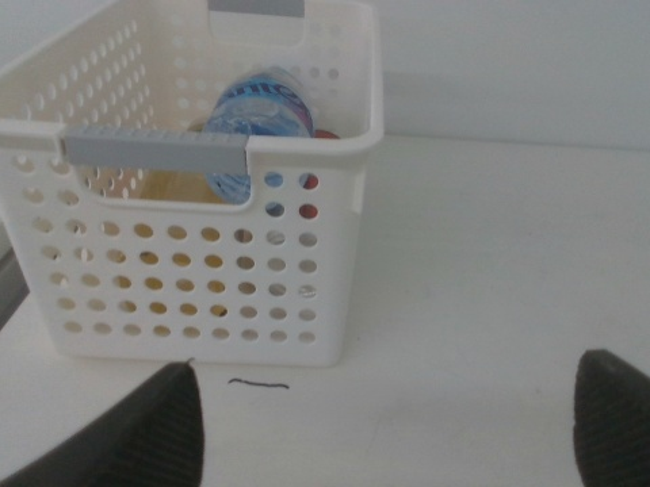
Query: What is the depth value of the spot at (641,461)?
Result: ~0.091 metres
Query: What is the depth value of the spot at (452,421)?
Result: ~0.314 metres
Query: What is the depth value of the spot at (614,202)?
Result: ~0.513 metres
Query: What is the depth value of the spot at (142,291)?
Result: ~0.306 metres
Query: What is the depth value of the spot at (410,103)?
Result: ~0.602 metres
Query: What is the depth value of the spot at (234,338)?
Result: ~0.321 metres
